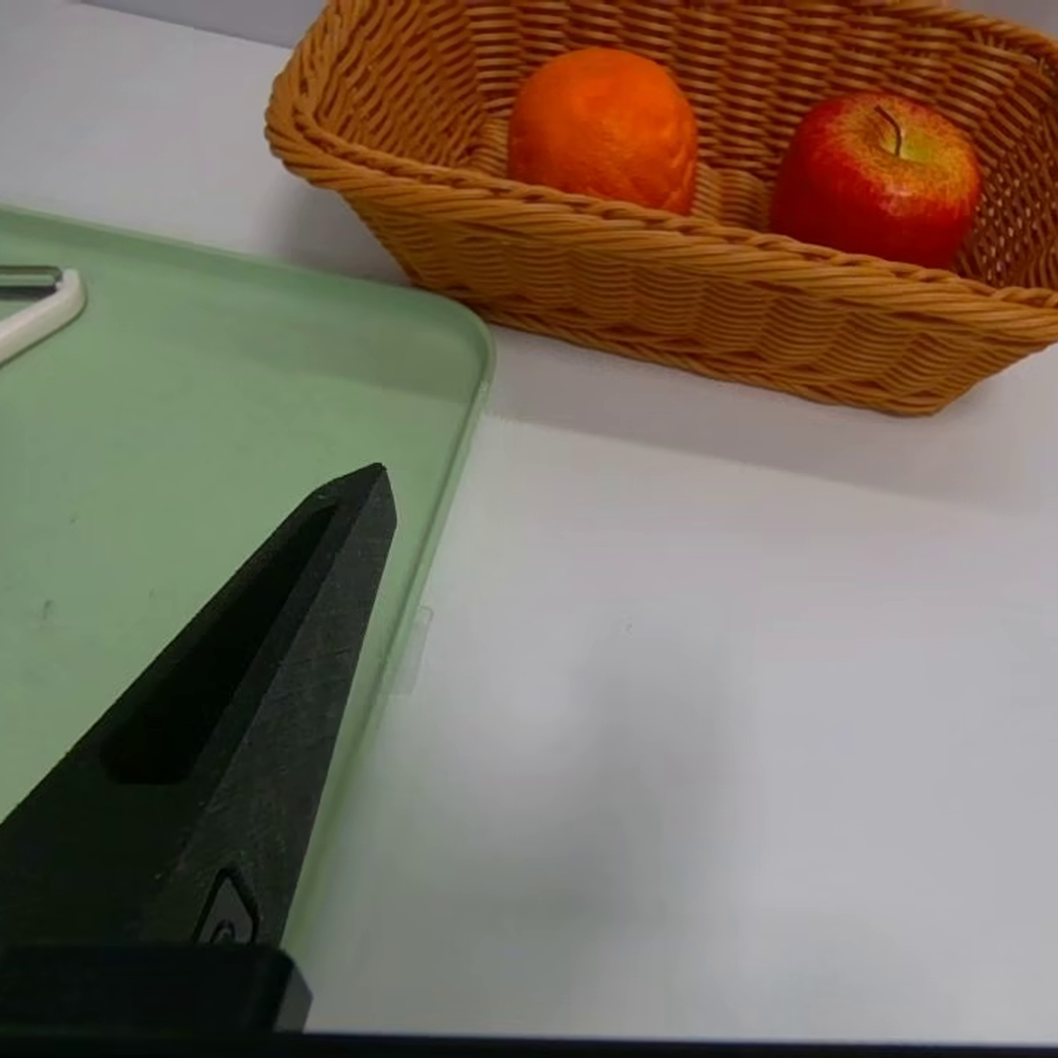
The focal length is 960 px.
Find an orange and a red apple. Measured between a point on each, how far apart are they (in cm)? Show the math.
Orange: at (601, 127), depth ≈ 33.5 cm
Red apple: at (876, 181), depth ≈ 34.1 cm
Gap in the image plane ≈ 9.9 cm
Depth gap = 34.1 − 33.5 = 0.6 cm
Distance = √(gap in the image plane² + depth gap²) = √(9.9² + 0.6²) = 9.9 cm
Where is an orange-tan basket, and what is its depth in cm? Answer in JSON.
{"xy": [732, 303], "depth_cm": 32.7}
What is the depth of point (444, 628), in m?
0.302
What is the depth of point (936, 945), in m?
0.269
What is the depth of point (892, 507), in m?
0.358
